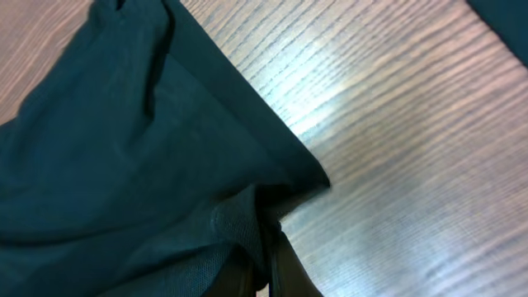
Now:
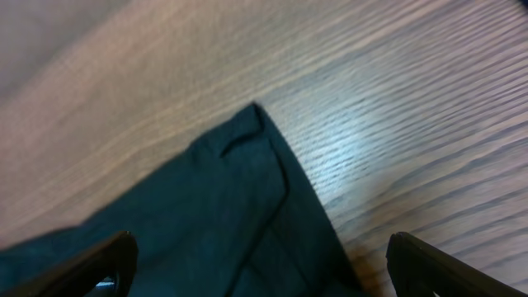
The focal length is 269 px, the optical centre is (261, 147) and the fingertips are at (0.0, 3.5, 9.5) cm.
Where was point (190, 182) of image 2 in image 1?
[100, 41]
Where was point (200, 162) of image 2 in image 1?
[102, 19]
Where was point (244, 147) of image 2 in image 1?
out of view
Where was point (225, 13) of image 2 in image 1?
out of view
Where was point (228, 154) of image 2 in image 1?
[122, 7]
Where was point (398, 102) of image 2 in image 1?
out of view
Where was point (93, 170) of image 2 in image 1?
[20, 66]
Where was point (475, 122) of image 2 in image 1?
out of view
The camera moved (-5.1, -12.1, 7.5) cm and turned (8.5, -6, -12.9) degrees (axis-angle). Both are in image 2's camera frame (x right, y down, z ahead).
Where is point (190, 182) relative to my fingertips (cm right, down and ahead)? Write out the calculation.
Same point in image 1: (100, 41)
Lens distortion: small
Without the rotation = (100, 41) rotated by (-8.5, 6, 12.9) degrees = (163, 62)
Parallax in y = 62 - 182 = -120 px
Pixels from centre = 62 - 147 = -85 px
Depth = (focal length * move down - pixels from centre * move ahead) / parallax = (269 * (-12.1) - (-85) * 7.5) / (-120) = (-3254.9 - (-637.5)) / (-120) = -2617.4 / (-120) = 21.8 cm
Right of the camera = (x - centre x) * depth / focal length = (190 - 261) * 21.8 / 269 = -5.8 cm
Down from the camera = (y - centre y) * depth / focal length = (182 - 147) * 21.8 / 269 = 2.8 cm
From the fingertips = (right, down, depth) - fingertips = (-5.8, 2.8, 21.8) - (0.0, 3.5, 9.5) = (-5.8, -0.7, 12.3) cm
Between the fingers? no
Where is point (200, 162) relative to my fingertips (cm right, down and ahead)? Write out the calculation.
Same point in image 1: (102, 19)
Lens distortion: small
Without the rotation = (102, 19) rotated by (-8.5, 6, 12.9) degrees = (170, 44)
Parallax in y = 44 - 162 = -118 px
Pixels from centre = 44 - 147 = -103 px
Depth = (focal length * move down - pixels from centre * move ahead) / parallax = (269 * (-12.1) - (-103) * 7.5) / (-118) = (-3254.9 - (-772.5)) / (-118) = -2482.4 / (-118) = 21.0 cm
Right of the camera = (x - centre x) * depth / focal length = (200 - 261) * 21.0 / 269 = -4.8 cm
Down from the camera = (y - centre y) * depth / focal length = (162 - 147) * 21.0 / 269 = 1.2 cm
From the fingertips = (right, down, depth) - fingertips = (-4.8, 1.2, 21.0) - (0.0, 3.5, 9.5) = (-4.8, -2.3, 11.5) cm
Between the fingers? no
